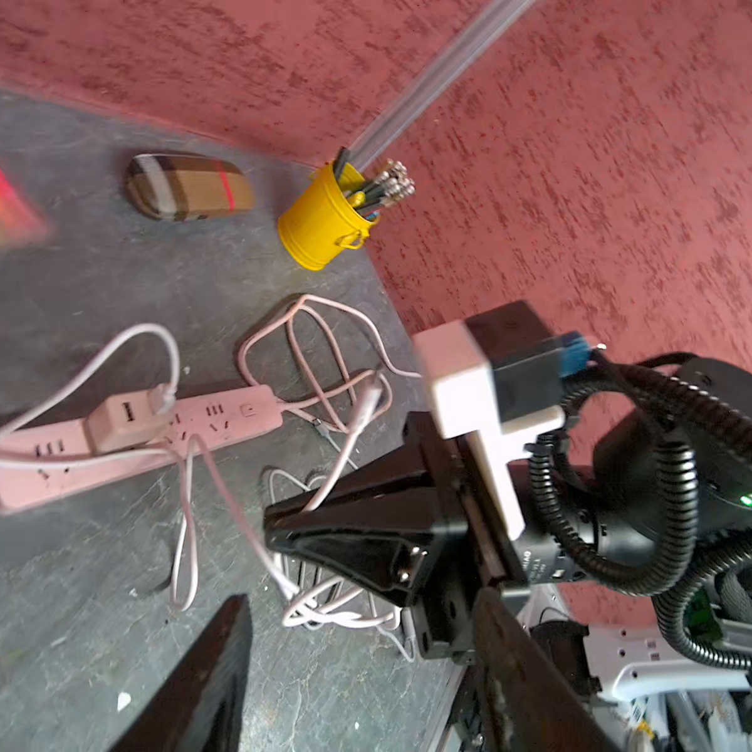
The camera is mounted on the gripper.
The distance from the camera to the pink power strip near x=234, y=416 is 39.1 cm.
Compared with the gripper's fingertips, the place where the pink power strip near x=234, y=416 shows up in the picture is higher.
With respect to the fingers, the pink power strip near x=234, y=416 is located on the left.
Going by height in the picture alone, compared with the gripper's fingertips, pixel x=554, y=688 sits lower.
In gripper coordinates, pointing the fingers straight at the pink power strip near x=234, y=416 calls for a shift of 11.7 cm left and 12.2 cm down.
